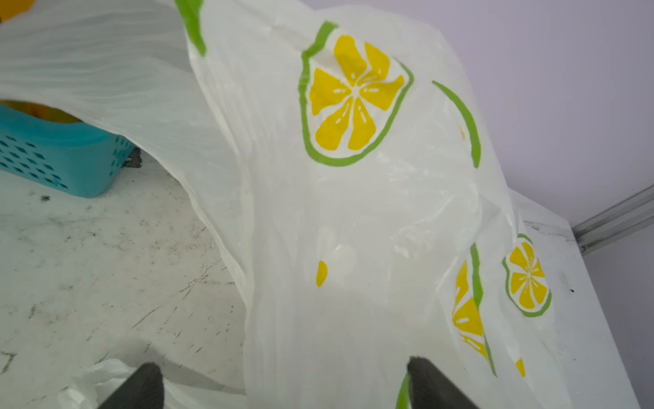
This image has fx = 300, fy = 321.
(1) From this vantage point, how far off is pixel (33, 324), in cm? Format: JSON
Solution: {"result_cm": 16.4}
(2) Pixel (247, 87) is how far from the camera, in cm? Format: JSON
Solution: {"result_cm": 9.7}
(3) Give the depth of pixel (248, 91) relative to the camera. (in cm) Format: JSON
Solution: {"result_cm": 9.8}
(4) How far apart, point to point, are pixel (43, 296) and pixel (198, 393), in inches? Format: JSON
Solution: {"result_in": 4.7}
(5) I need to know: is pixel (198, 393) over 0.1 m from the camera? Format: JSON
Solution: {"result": true}
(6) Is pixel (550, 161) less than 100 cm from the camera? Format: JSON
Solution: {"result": true}
